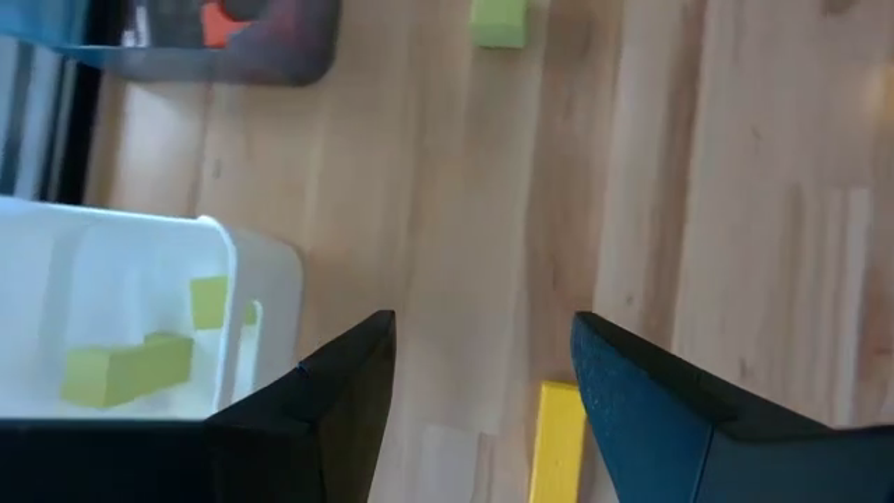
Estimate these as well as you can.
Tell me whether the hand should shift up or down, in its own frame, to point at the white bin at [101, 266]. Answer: down
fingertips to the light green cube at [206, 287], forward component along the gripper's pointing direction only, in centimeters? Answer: 14.9cm
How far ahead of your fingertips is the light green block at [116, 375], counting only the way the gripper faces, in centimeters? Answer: 11.1cm
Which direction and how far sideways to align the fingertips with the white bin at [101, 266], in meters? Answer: 0.256m left
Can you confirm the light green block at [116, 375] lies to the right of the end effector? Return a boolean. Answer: false
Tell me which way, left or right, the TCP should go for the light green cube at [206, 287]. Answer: left
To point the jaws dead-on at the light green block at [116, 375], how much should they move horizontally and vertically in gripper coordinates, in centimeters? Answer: 19.3cm left; 9.0cm down
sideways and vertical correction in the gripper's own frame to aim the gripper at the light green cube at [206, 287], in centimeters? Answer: 15.6cm left; 5.4cm down
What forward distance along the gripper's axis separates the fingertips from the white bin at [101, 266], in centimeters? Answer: 19.6cm
